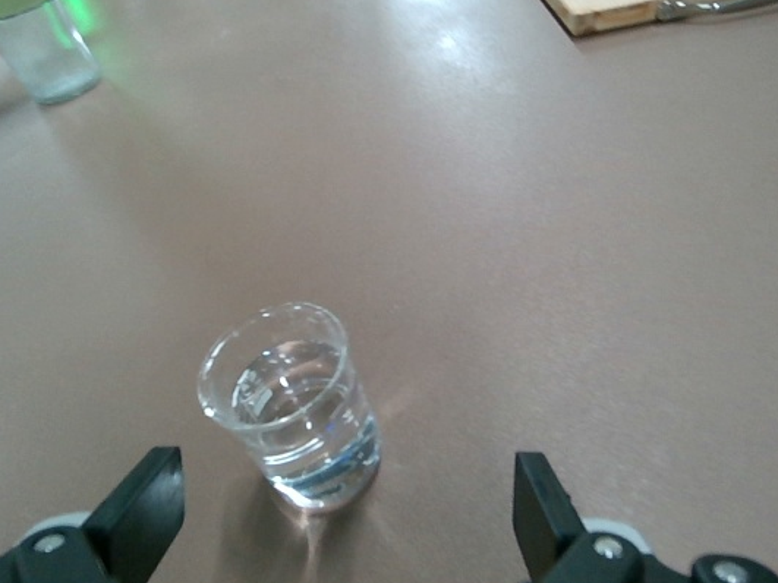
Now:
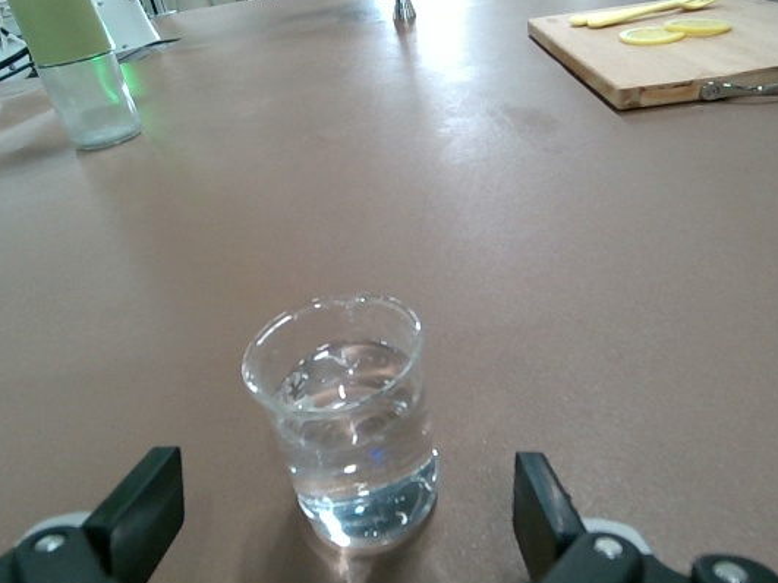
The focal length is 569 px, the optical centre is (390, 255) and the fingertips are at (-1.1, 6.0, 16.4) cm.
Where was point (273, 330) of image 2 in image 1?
[220, 349]
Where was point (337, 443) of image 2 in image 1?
[287, 437]
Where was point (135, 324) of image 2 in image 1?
[116, 304]
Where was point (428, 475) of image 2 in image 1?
[371, 445]
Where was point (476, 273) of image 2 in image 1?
[435, 236]
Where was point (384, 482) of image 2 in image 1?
[331, 460]
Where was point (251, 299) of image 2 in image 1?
[223, 272]
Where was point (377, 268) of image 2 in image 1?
[340, 234]
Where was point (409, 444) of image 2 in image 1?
[351, 426]
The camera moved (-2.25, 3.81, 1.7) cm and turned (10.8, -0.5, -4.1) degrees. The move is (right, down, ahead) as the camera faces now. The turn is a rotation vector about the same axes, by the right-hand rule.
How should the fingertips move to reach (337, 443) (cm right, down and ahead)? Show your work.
Same point in image 1: (287, 437)
Lens distortion: small
Without the rotation = (287, 437) rotated by (-10.8, 0.5, 4.1) degrees = (266, 555)
Parallax in y = 555 − 443 = 112 px
Pixels from centre = 555 − 255 = 300 px
Depth = (focal length × move down − pixels from centre × move ahead) / parallax = (569 × 3.81 − 300 × 1.7) / 112 = (2167.89 − 510) / 112 = 1657.89 / 112 = 14.8 cm
Right of the camera = (x − centre x) × depth / focal length = (337 − 390) × 14.8 / 569 = -1.4 cm
Down from the camera = (y − centre y) × depth / focal length = (443 − 255) × 14.8 / 569 = 4.9 cm
From the fingertips = (right, down, depth) − fingertips = (-1.4, 4.9, 14.8) − (-1.1, 6.0, 16.4) = (-0.3, -1.1, -1.6) cm
Between the fingers? maybe
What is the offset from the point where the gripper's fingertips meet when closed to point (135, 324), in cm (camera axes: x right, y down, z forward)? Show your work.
Same point in image 1: (116, 304)
Lens distortion: small
Without the rotation = (116, 304) rotated by (-10.8, 0.5, 4.1) degrees = (107, 394)
Parallax in y = 394 − 324 = 70 px
Pixels from centre = 394 − 255 = 139 px
Depth = (focal length × move down − pixels from centre × move ahead) / parallax = (569 × 3.81 − 139 × 1.7) / 70 = (2167.89 − 236.3) / 70 = 1931.59 / 70 = 27.6 cm
Right of the camera = (x − centre x) × depth / focal length = (135 − 390) × 27.6 / 569 = -12.4 cm
Down from the camera = (y − centre y) × depth / focal length = (324 − 255) × 27.6 / 569 = 3.3 cm
From the fingertips = (right, down, depth) − fingertips = (-12.4, 3.3, 27.6) − (-1.1, 6.0, 16.4) = (-11.3, -2.7, 11.2) cm
Between the fingers? no
